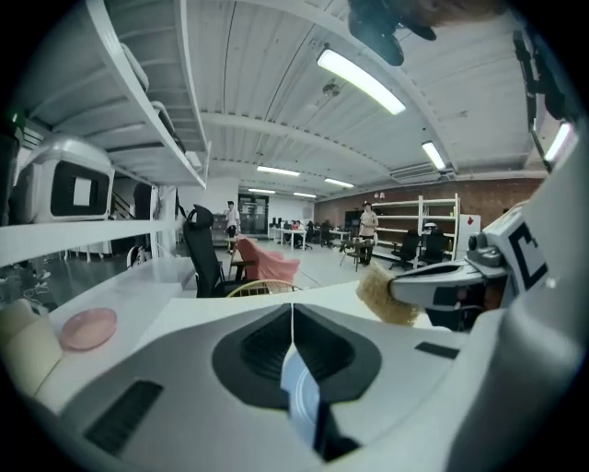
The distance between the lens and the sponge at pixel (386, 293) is 0.15 meters.
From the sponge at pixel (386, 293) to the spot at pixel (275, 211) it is 5.32 meters.
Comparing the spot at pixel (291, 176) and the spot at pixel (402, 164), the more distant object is the spot at pixel (291, 176).
